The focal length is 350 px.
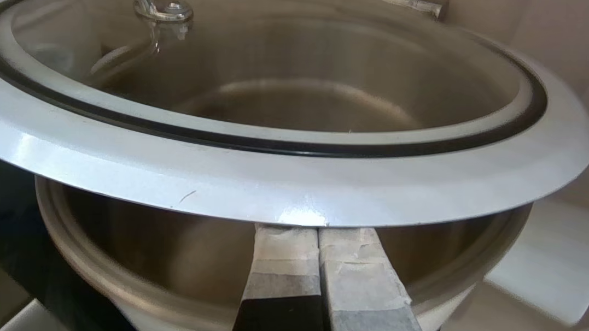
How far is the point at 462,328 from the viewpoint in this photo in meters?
0.25

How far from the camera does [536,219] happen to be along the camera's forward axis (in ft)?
0.63

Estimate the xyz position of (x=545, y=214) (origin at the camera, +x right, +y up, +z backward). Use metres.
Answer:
(0.138, -0.027, -0.195)

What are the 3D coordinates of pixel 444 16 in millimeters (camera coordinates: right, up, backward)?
(148, 148, -356)

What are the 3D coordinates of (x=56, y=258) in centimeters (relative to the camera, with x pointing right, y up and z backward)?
(-20.1, -7.8, -28.5)

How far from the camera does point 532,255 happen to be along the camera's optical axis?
0.18 m

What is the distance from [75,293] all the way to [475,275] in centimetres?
27.6

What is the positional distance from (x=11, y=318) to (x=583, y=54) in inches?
20.21

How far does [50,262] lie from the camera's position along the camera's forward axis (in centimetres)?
28.2

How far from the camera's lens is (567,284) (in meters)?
0.18

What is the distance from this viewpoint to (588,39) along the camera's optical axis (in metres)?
0.31

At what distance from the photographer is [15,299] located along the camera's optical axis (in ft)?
0.84

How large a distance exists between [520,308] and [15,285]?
1.281ft

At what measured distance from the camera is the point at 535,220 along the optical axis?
7.58 inches

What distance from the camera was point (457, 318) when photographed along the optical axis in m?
0.26
